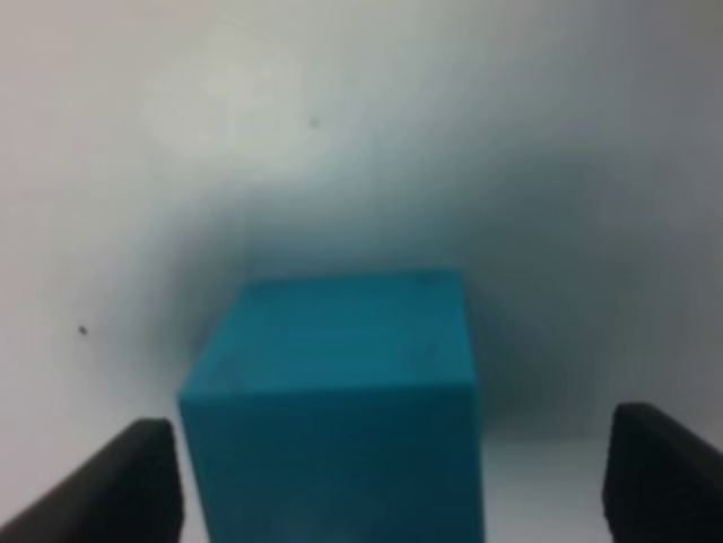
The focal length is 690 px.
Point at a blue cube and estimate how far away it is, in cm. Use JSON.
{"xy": [339, 396], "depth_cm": 9.1}
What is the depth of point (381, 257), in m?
0.116
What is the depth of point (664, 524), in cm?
10.0
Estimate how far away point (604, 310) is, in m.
0.118
